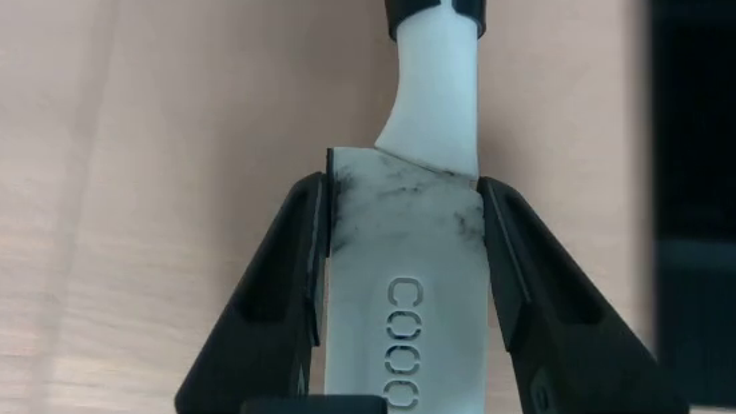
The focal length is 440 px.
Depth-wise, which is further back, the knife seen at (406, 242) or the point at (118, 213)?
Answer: the point at (118, 213)
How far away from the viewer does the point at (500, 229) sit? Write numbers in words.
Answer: eleven centimetres
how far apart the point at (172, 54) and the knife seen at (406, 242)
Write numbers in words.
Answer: thirteen centimetres
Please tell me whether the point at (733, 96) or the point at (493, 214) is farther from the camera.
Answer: the point at (733, 96)
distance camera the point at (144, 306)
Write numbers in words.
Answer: sixteen centimetres
